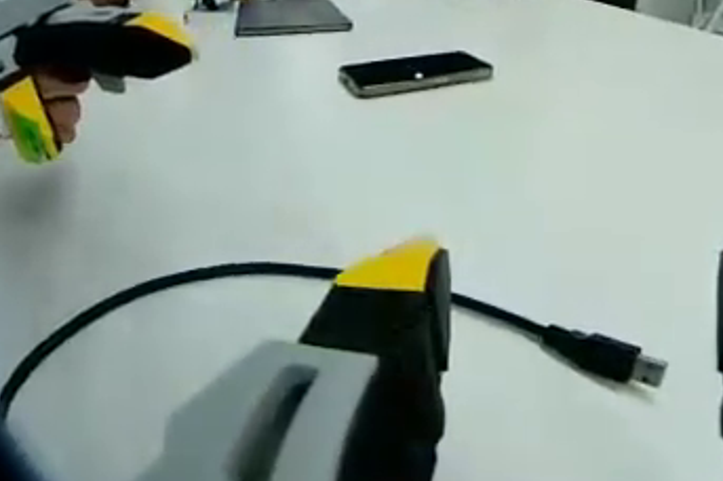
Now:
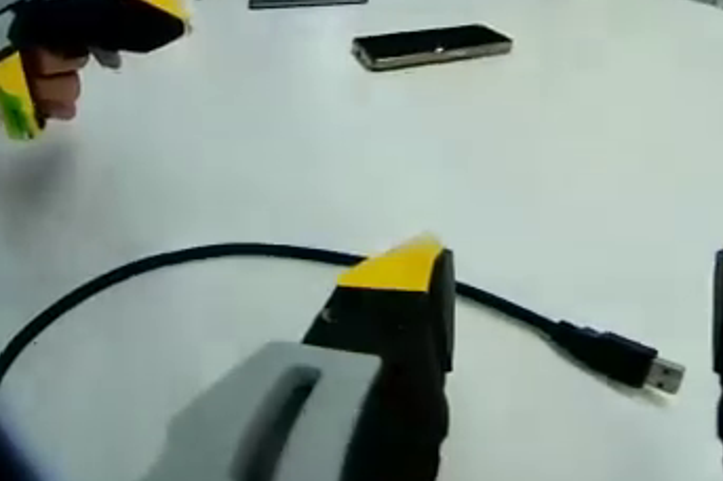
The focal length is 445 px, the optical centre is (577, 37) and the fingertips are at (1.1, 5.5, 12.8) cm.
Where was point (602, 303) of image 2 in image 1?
[588, 305]
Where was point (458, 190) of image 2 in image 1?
[446, 208]
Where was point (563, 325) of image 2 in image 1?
[552, 329]
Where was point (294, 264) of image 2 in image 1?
[292, 281]
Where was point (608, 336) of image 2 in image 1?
[594, 337]
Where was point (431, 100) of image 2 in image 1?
[415, 124]
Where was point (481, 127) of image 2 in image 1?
[466, 150]
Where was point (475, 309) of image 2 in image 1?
[467, 315]
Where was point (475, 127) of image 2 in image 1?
[460, 150]
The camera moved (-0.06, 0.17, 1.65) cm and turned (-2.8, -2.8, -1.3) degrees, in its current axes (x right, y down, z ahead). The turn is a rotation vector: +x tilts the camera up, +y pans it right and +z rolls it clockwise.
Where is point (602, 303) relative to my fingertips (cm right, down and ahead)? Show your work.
Match in image 1: (588, 305)
Lens distortion: too large to triangulate
Estimated depth ≈ 17.2 cm
Right of the camera ≈ 1.1 cm
Down from the camera ≈ 11.8 cm
From the fingertips = (right, down, depth) - fingertips = (1.1, 11.8, 17.2) - (1.1, 5.5, 12.8) = (0.0, 6.3, 4.4) cm
Between the fingers? no
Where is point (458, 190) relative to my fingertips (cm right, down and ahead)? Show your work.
Match in image 1: (446, 208)
Lens distortion: too large to triangulate
Estimated depth ≈ 23.9 cm
Right of the camera ≈ -6.9 cm
Down from the camera ≈ 8.9 cm
From the fingertips = (right, down, depth) - fingertips = (-6.9, 8.9, 23.9) - (1.1, 5.5, 12.8) = (-8.0, 3.4, 11.1) cm
Between the fingers? no
